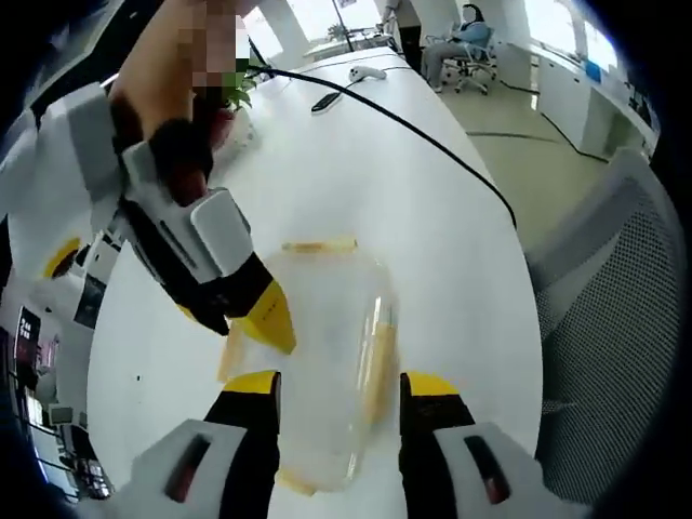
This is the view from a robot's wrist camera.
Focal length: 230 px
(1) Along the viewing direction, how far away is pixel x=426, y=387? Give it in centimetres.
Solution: 8.7 centimetres.
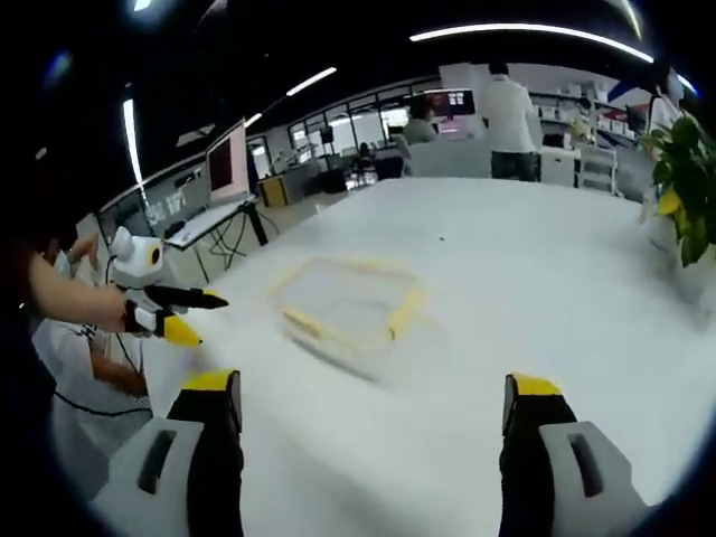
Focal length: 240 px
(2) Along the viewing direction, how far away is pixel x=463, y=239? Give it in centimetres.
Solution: 44.3 centimetres.
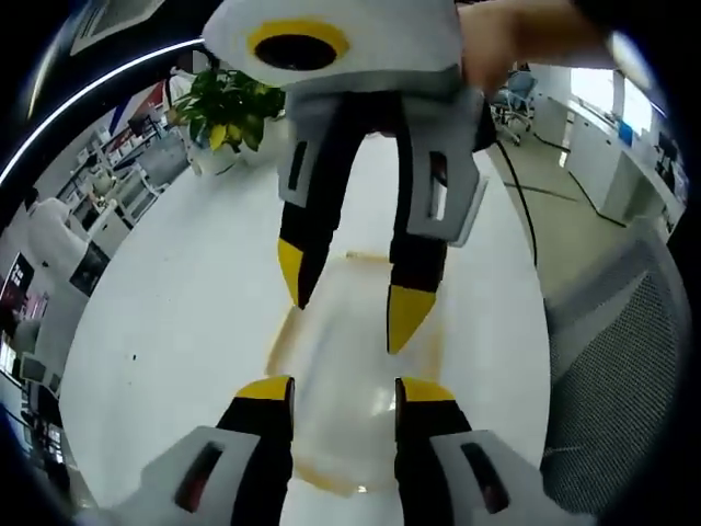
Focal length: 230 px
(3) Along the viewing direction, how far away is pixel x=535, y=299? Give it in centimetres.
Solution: 21.0 centimetres.
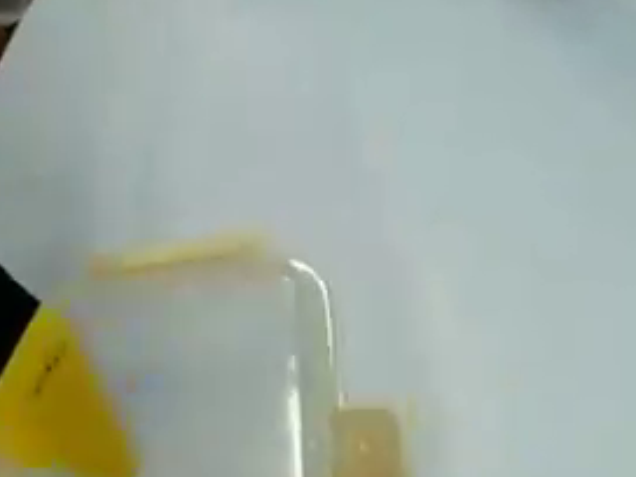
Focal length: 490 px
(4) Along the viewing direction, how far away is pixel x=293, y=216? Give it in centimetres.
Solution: 25.8 centimetres.
